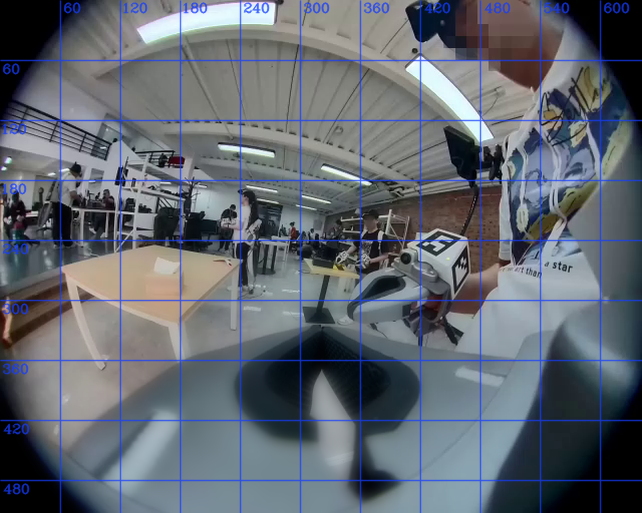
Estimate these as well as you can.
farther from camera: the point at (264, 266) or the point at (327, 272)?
The point at (264, 266).

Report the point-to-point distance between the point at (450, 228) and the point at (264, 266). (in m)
3.88 meters.

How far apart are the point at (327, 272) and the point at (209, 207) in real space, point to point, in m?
5.58 meters.

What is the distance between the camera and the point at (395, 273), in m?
0.22 meters.

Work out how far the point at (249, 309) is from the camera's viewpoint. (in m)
1.82 meters.

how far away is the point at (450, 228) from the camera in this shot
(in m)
2.28 meters.

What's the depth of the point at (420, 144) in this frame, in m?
1.82 meters.

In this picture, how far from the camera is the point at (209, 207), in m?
4.74 meters.

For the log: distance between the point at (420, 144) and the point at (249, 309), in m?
3.53 meters.

